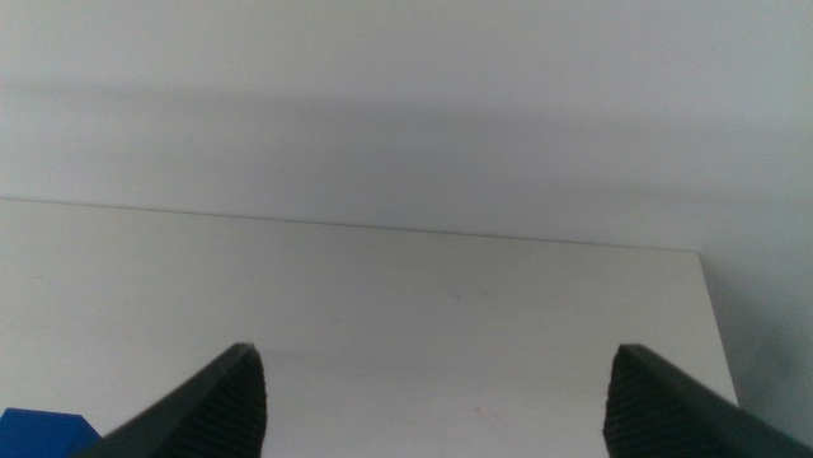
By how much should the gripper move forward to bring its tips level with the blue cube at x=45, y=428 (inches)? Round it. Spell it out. Eight inches
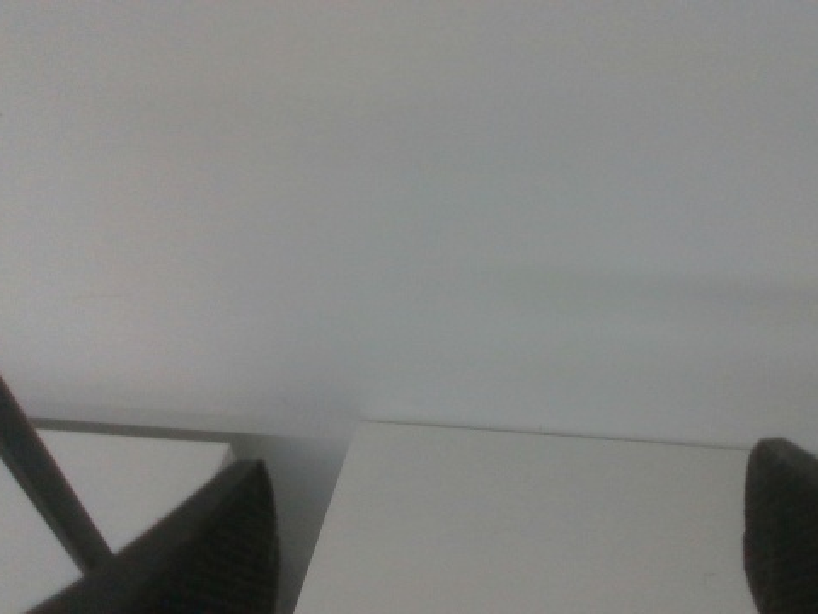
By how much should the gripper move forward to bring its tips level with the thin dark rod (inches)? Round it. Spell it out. Eight inches
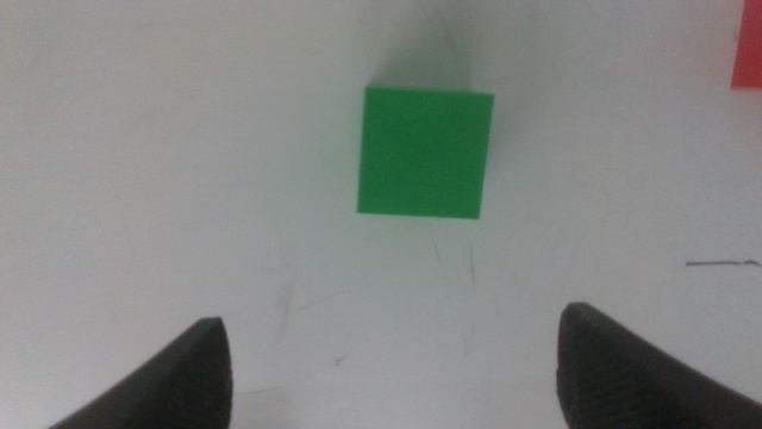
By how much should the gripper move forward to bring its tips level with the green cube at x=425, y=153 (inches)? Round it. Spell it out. Four inches
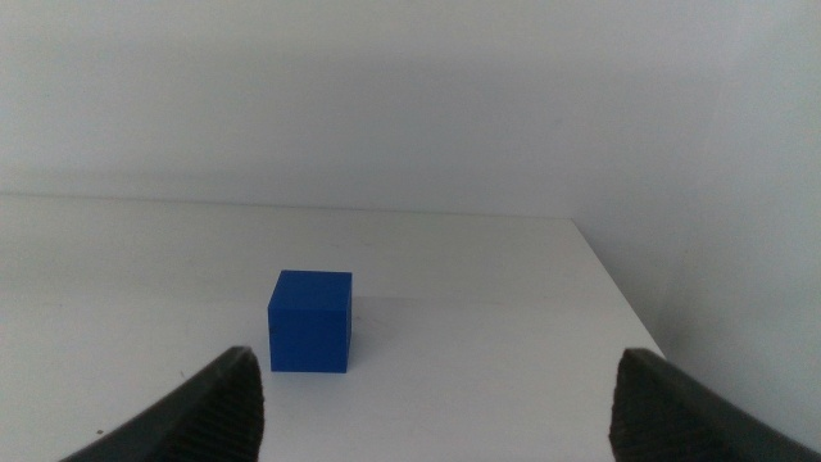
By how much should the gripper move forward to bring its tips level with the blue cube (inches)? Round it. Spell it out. Nine inches
